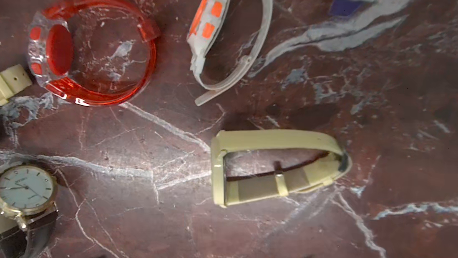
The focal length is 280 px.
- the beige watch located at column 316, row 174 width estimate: 38 millimeters.
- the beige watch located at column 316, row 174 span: 77 millimeters.
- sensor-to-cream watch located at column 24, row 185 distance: 197 millimeters.
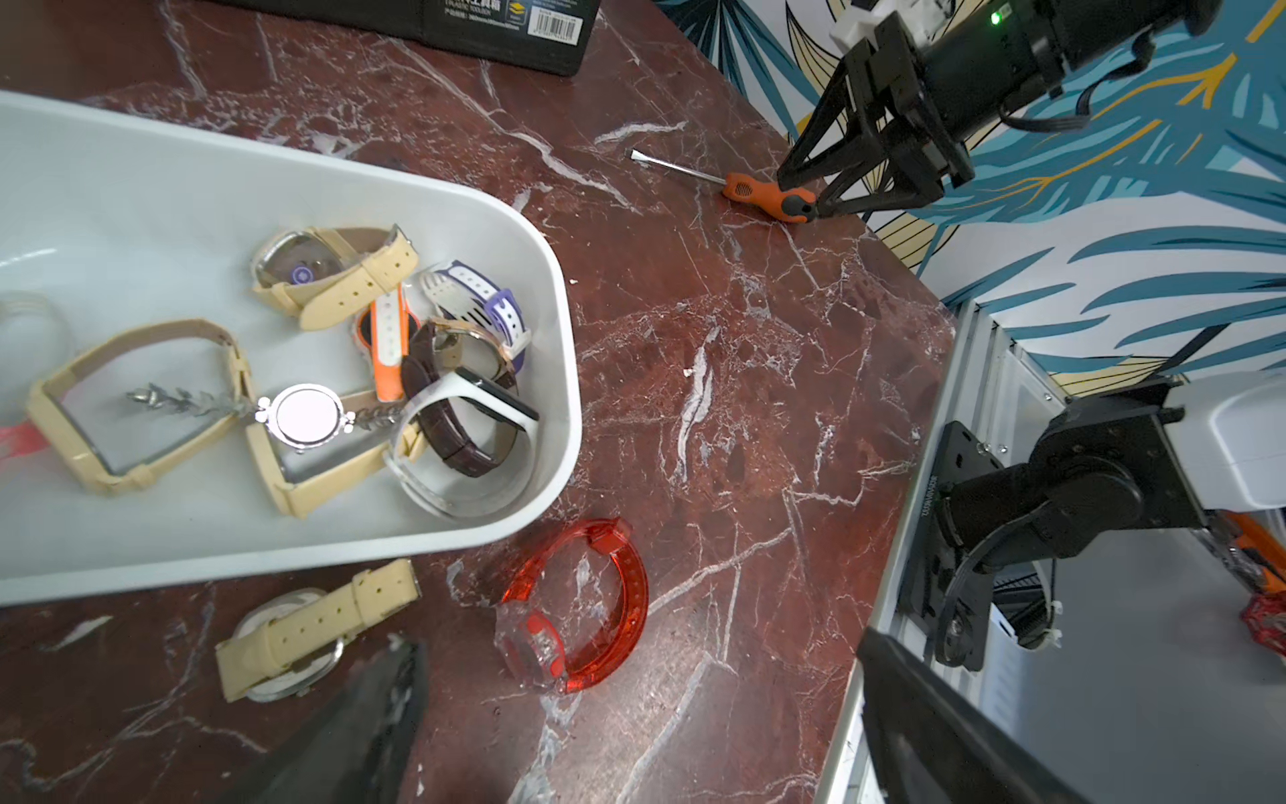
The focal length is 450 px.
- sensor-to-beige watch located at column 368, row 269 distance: 198 millimeters.
